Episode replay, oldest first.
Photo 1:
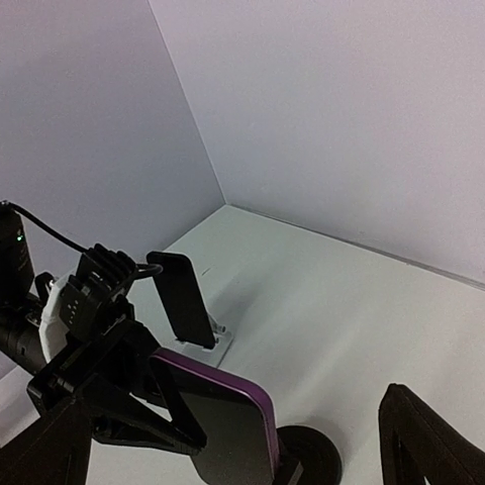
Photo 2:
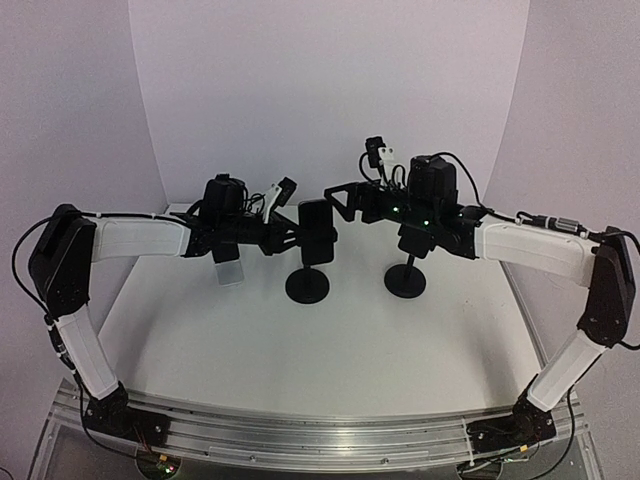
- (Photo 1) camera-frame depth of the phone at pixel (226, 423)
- 0.160m
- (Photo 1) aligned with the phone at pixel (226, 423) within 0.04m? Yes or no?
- No
